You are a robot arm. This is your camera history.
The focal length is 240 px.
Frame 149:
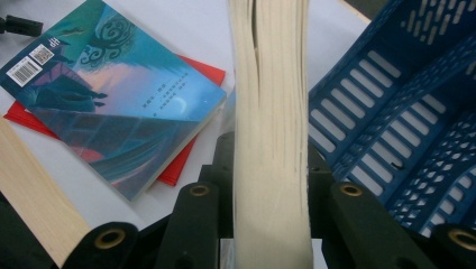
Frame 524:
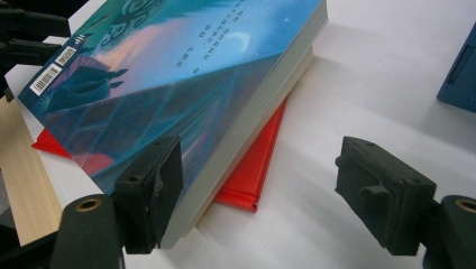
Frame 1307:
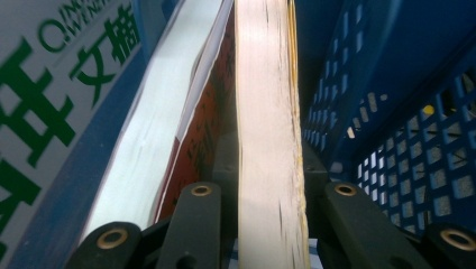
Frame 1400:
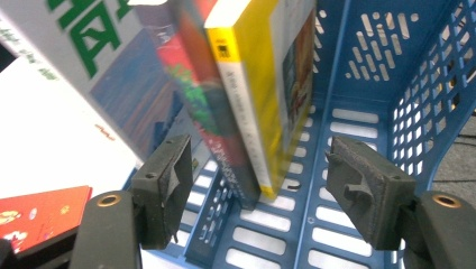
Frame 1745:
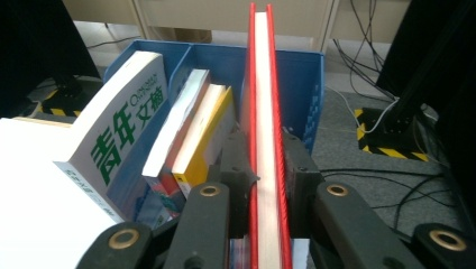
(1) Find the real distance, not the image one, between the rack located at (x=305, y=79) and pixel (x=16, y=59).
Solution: roughly 74.5 inches
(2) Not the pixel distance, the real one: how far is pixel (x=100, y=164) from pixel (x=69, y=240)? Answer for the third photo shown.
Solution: Looks like 1.9 inches.
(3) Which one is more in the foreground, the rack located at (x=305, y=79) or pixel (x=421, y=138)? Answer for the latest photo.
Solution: The rack located at (x=305, y=79), it seems.
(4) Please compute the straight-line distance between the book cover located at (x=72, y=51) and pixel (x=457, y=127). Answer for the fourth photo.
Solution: roughly 9.4 inches
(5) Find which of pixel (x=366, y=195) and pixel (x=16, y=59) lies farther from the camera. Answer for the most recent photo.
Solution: That's pixel (x=16, y=59).
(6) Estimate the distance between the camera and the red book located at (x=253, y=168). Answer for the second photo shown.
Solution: I'd say 5.8 inches.
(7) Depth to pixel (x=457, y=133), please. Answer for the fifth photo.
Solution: Looks like 43.8 inches.
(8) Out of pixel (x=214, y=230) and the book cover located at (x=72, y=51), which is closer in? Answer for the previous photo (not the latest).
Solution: Looks like the book cover located at (x=72, y=51).
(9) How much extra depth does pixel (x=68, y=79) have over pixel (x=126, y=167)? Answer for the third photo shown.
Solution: Roughly 2.3 inches farther from the camera.
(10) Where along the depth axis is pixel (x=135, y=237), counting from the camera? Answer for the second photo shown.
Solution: The depth is 2.7 inches.
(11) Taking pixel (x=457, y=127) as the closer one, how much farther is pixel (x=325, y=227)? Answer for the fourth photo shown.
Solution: 4.1 inches, approximately.
